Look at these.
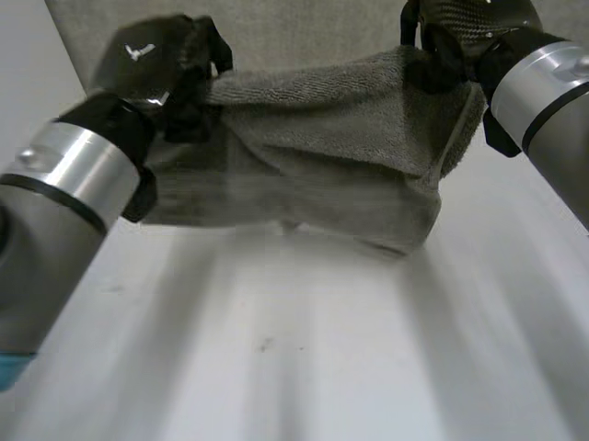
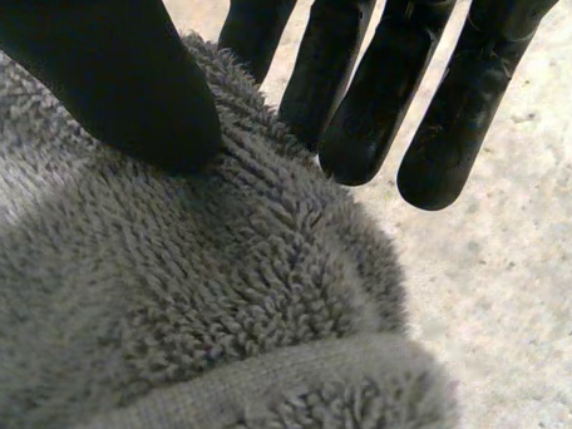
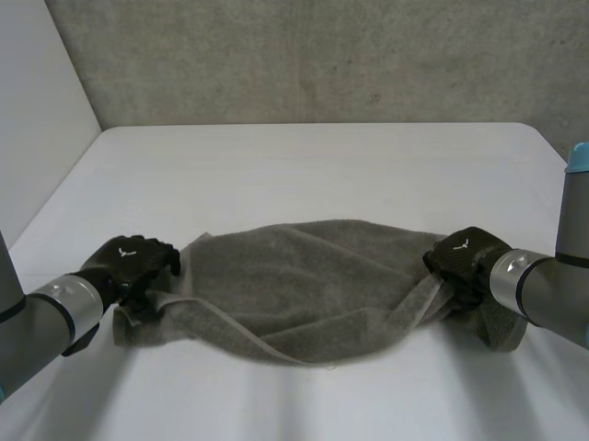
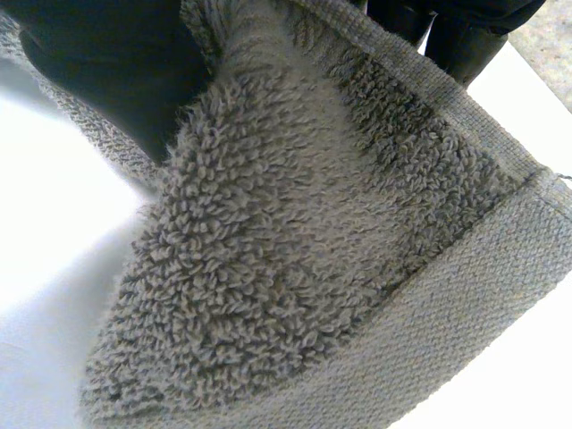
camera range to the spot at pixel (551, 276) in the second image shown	57.0 cm
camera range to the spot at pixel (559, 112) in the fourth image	52.4 cm
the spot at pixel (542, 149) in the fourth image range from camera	46.3 cm
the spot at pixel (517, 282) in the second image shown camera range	58.1 cm
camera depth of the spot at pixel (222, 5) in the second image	76.2 cm
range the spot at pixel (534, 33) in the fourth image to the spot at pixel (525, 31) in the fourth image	1.4 cm
